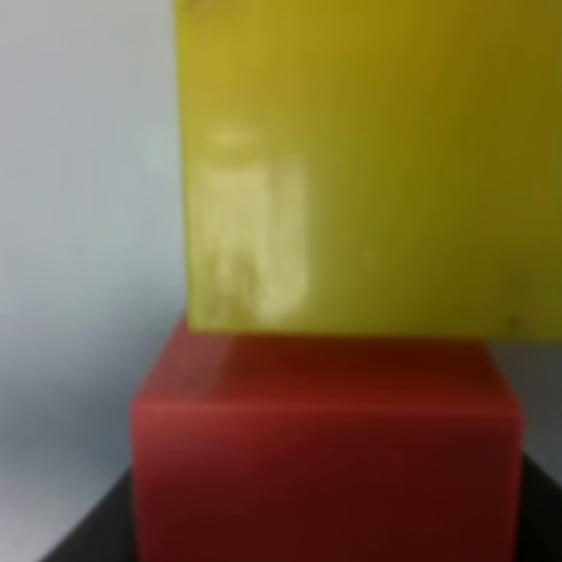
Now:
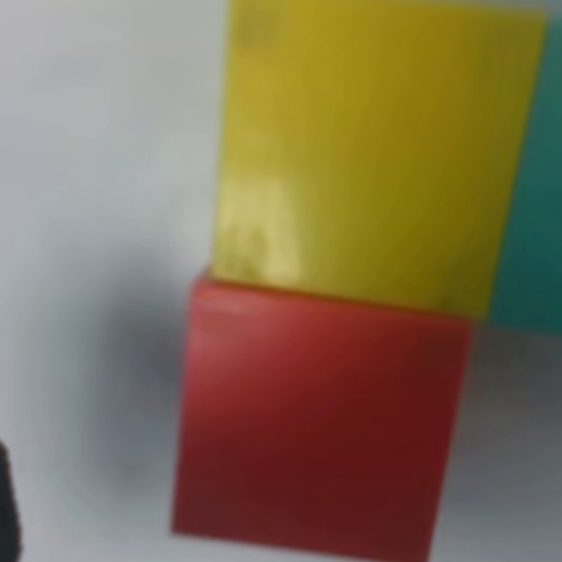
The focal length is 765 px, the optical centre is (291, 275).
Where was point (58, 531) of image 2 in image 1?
out of view
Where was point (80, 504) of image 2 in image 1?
out of view
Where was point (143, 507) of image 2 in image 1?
out of view
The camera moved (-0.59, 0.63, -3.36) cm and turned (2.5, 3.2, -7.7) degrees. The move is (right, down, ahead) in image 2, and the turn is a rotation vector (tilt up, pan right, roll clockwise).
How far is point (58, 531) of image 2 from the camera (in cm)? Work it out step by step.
Match in image 1: out of view, so can't triangulate
Depth: about 15.8 cm
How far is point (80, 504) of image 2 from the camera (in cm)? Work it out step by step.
Match in image 1: out of view, so can't triangulate
Depth: about 15.7 cm
